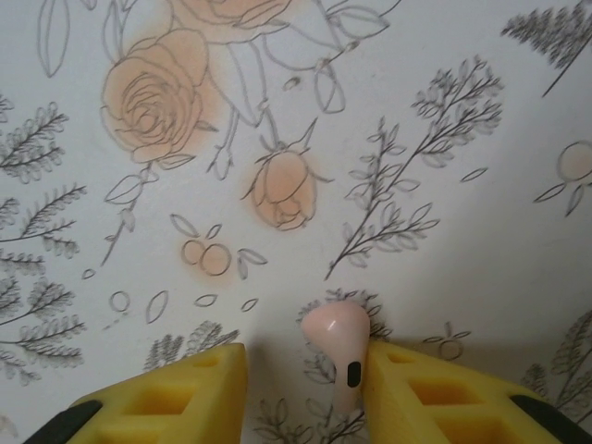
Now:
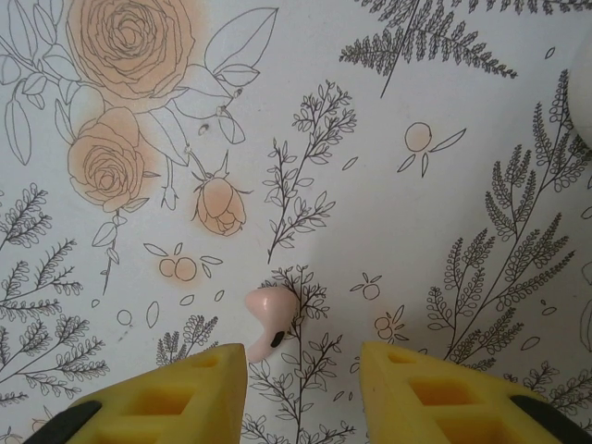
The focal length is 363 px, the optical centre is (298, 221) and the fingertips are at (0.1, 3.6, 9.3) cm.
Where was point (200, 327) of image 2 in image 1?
[212, 339]
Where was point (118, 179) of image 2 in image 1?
[162, 123]
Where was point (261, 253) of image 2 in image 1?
[320, 264]
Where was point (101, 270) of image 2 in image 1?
[107, 234]
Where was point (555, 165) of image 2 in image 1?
out of view
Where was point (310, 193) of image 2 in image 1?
[409, 201]
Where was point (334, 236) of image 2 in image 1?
[424, 265]
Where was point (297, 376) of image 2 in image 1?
[319, 434]
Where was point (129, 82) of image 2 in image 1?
[213, 1]
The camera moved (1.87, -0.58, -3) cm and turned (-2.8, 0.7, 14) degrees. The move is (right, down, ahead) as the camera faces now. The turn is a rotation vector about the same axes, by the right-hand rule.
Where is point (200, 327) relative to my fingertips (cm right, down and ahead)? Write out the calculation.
Same point in image 1: (212, 339)
Lens distortion: small
Without the rotation = (212, 339) rotated by (2.8, -0.7, -14) degrees = (237, 338)
Disparity in x = 237 - 200 = 37 px
Pixels from centre = 237 - 298 = -61 px
Depth = (focal length · move right - pixels from centre · move ahead) / disparity = (363 · 1.87 - (-61) · (-3)) / 37 = (678.81 - 183) / 37 = 495.81 / 37 = 13.4 cm
Right of the camera = (x - centre x) · depth / focal length = (200 - 298) · 13.4 / 363 = -3.6 cm
Down from the camera = (y - centre y) · depth / focal length = (327 - 221) · 13.4 / 363 = 3.9 cm
Offset = (right, down, depth) - fingertips = (-3.6, 3.9, 13.4) - (0.1, 3.6, 9.3) = (-3.7, 0.3, 4.1) cm
Between the fingers? no
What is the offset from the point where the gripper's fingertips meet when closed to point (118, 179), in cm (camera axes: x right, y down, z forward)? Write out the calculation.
Same point in image 1: (162, 123)
Lens distortion: small
Without the rotation = (162, 123) rotated by (2.8, -0.7, -14) degrees = (133, 141)
Disparity in y = 141 - 179 = -38 px
Pixels from centre = 141 - 221 = -80 px
Depth = (focal length · move down - pixels from centre · move ahead) / disparity = (363 · (-0.58) - (-80) · (-3)) / (-38) = (-210.54 - 240) / (-38) = -450.54 / (-38) = 11.9 cm
Right of the camera = (x - centre x) · depth / focal length = (118 - 298) · 11.9 / 363 = -5.9 cm
Down from the camera = (y - centre y) · depth / focal length = (179 - 221) · 11.9 / 363 = -1.4 cm
Offset = (right, down, depth) - fingertips = (-5.9, -1.4, 11.9) - (0.1, 3.6, 9.3) = (-6.0, -5.0, 2.6) cm
Between the fingers? no
